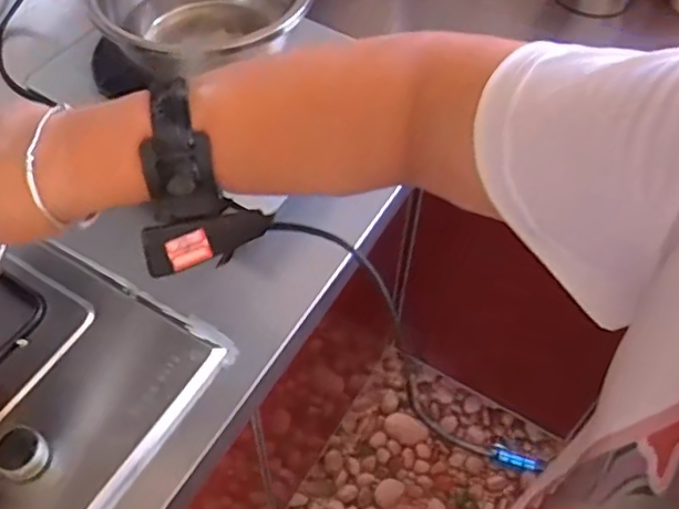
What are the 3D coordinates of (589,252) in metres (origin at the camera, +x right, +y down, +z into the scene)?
(0.104, -0.001, 0.291)

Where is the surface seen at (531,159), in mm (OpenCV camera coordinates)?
(81, -40, 291)

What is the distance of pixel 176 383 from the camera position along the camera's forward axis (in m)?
0.615

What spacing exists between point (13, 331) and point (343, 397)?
94.5 cm

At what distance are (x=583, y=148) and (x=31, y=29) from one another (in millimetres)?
940

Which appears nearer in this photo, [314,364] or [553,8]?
[553,8]

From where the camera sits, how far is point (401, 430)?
1494mm

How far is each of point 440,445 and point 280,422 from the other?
1.125ft

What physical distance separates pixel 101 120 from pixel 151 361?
0.319 meters

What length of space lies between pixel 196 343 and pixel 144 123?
32.2 centimetres

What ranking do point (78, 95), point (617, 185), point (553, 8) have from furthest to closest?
point (553, 8), point (78, 95), point (617, 185)

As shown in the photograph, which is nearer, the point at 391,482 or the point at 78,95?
the point at 78,95

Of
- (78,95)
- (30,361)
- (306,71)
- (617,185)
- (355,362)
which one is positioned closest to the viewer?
(617,185)

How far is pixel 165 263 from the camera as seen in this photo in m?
0.385

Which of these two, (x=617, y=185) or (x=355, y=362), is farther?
(x=355, y=362)

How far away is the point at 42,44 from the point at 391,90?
828mm

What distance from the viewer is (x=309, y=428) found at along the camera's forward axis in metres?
1.459

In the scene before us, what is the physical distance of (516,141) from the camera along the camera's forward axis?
0.293 meters

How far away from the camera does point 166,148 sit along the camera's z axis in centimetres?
34.9

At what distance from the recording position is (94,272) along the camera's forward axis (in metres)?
0.679

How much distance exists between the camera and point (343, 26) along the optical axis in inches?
36.23

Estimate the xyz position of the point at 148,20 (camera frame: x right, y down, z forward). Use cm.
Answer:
(-21.4, -26.3, 75.0)

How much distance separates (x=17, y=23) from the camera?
3.169 feet
